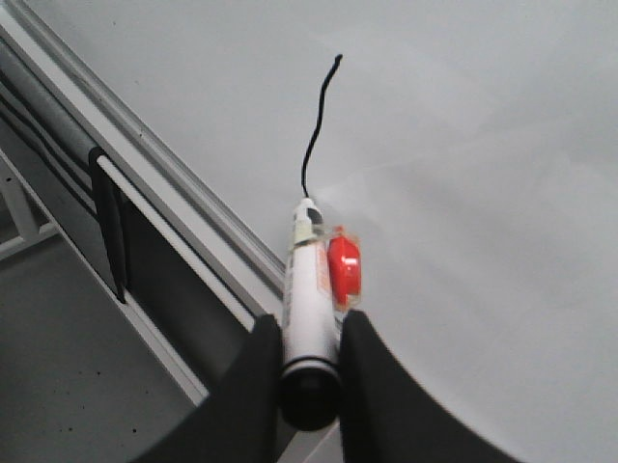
Depth estimate for the surface at [350, 285], please. A rough figure will do. Write numbers in words.
Answer: Sixteen centimetres
Depth estimate for the surface at [430, 154], please. A rough figure will do. Write numbers in words.
Answer: Seventeen centimetres
Depth estimate for the surface at [19, 77], please. A rough figure will do. Write numbers in words.
Answer: Fifty centimetres
Depth estimate for the surface at [242, 100], please. A rough figure will do. Write numbers in words.
Answer: Twenty-three centimetres
Depth estimate for the surface at [258, 270], please. A rough figure will do. Write numbers in words.
Answer: Thirty-three centimetres
Depth estimate for the surface at [188, 259], please. A rough figure will do. Write numbers in words.
Answer: Thirty-nine centimetres
How far is the surface at [188, 259] from the surface at [430, 154]? A rough figure will do. Write numbers in words.
Answer: Twenty-seven centimetres
